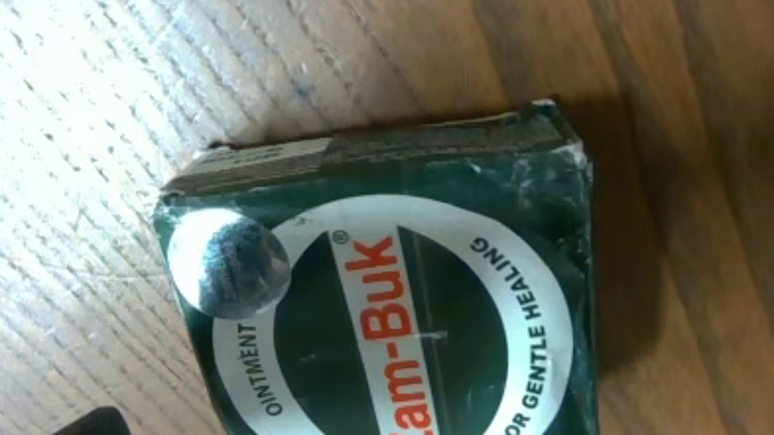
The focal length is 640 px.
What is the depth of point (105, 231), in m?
0.12
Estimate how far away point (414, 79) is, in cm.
10.7
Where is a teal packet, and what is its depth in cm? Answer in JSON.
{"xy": [381, 254], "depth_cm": 9.2}
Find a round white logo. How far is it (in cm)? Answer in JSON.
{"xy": [359, 221], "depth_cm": 9.0}
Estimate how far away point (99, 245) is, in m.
0.12
